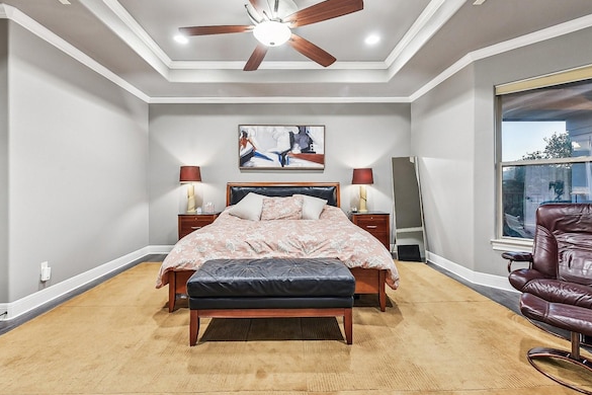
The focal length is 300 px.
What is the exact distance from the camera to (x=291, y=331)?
252 cm

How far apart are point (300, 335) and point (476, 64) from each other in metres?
3.77

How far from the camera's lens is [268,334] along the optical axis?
2477 millimetres

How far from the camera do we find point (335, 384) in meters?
1.88

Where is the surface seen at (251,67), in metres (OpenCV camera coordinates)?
(-0.52, -1.52, 3.43)

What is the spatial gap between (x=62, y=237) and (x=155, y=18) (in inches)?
106

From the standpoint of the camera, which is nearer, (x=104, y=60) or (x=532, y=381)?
(x=532, y=381)

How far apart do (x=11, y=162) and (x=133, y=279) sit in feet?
6.25

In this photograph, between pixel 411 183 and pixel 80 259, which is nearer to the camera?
pixel 80 259

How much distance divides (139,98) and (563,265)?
19.4ft

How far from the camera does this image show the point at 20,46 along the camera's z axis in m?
2.75

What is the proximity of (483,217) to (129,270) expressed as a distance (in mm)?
4826

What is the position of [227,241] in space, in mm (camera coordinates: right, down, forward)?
(-718, 455, 3079)

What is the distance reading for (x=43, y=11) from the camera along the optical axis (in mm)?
2701

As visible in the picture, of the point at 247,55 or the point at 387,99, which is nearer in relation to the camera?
the point at 247,55

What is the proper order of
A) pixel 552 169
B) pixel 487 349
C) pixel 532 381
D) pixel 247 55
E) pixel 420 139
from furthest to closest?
pixel 420 139 → pixel 247 55 → pixel 552 169 → pixel 487 349 → pixel 532 381

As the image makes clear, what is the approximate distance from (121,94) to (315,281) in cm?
419

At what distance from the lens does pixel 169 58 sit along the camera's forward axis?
14.3 ft

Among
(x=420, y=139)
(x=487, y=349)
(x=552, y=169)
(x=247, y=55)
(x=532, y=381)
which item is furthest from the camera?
(x=420, y=139)

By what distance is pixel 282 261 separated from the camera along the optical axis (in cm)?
271

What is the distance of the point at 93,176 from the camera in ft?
12.7

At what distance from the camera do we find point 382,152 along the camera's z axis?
5.48 metres

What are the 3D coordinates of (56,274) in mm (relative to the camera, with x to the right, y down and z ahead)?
(-2651, 853, 3237)
